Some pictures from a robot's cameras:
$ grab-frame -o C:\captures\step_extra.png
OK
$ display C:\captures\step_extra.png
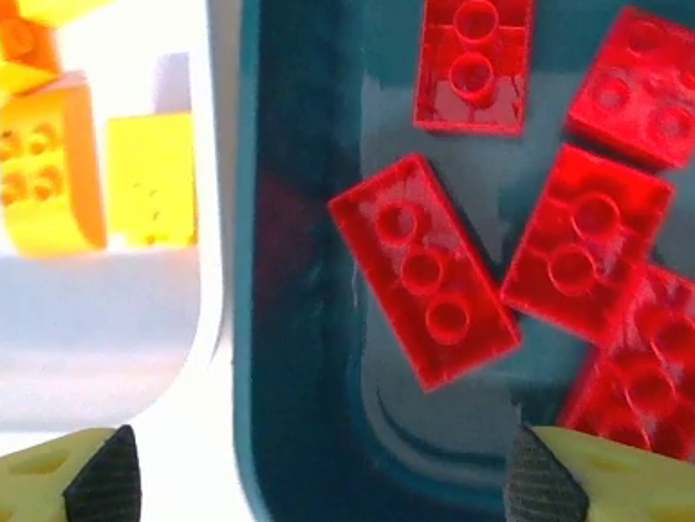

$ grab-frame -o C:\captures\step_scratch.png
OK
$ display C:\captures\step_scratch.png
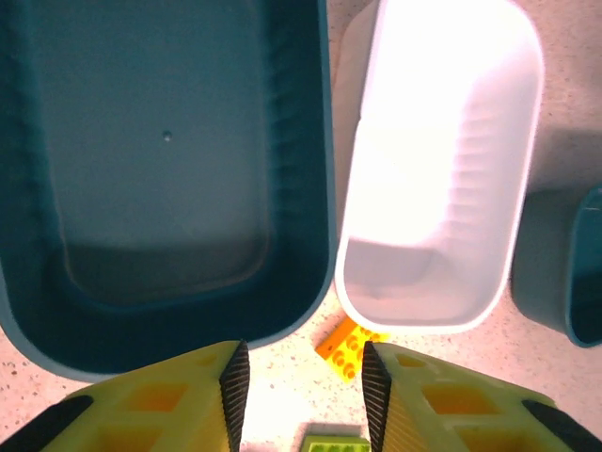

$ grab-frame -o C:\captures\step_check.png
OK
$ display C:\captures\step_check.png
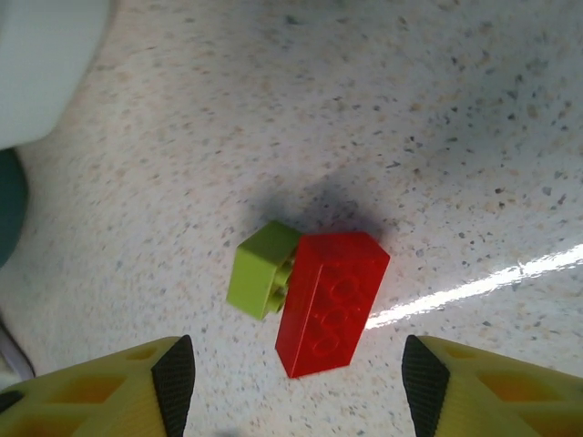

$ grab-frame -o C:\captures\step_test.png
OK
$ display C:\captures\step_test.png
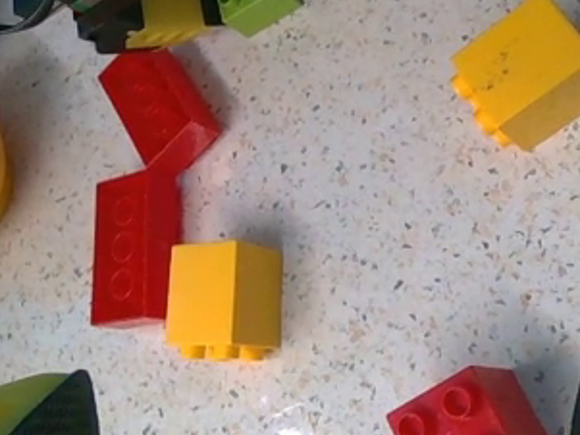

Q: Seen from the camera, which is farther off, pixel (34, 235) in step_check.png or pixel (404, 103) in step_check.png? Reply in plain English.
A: Pixel (34, 235) in step_check.png is deeper.
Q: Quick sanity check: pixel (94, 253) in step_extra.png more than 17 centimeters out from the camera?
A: yes
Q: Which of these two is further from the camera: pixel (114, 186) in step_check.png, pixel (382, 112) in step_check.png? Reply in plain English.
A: Pixel (114, 186) in step_check.png is farther.
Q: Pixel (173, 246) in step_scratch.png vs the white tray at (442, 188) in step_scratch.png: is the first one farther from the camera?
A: no
